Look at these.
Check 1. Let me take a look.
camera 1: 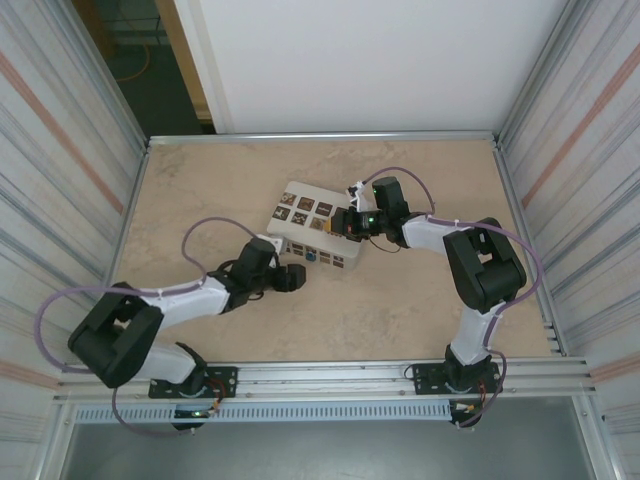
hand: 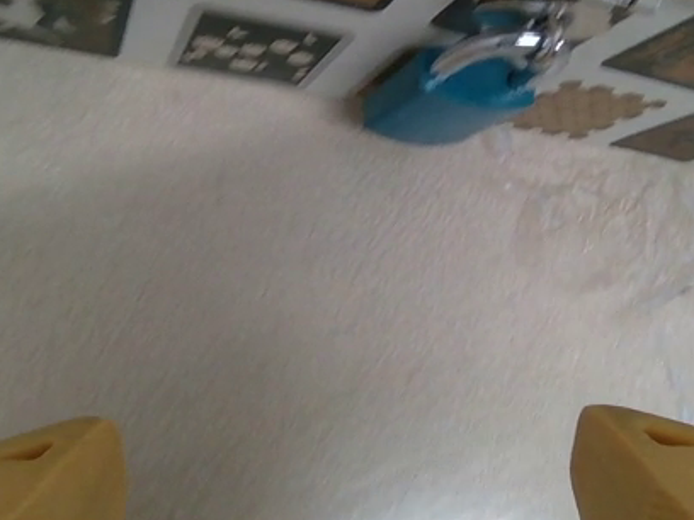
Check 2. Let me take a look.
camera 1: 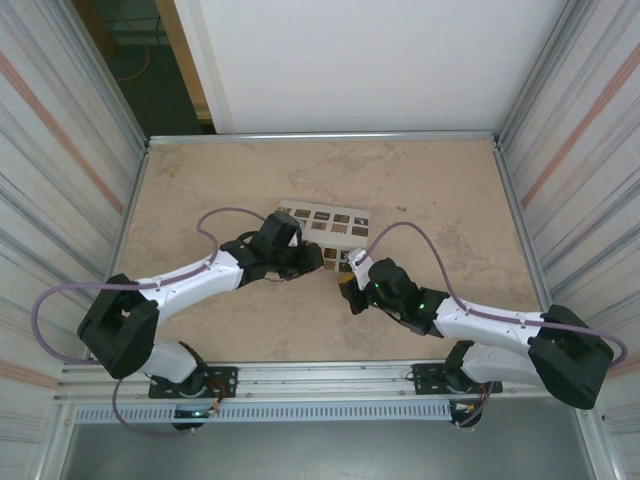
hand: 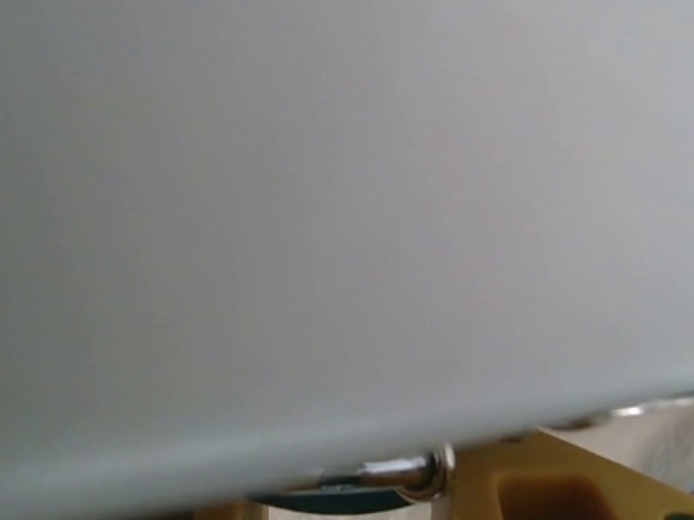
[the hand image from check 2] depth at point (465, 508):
66 millimetres
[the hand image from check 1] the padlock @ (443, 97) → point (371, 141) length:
29 millimetres
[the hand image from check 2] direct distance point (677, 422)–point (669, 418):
17 millimetres
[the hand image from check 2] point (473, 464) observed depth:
74 millimetres
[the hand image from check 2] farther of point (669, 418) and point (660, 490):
point (669, 418)
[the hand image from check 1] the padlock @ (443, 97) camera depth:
117 millimetres
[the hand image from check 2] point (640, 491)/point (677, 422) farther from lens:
point (677, 422)
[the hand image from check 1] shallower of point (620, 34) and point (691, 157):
point (620, 34)
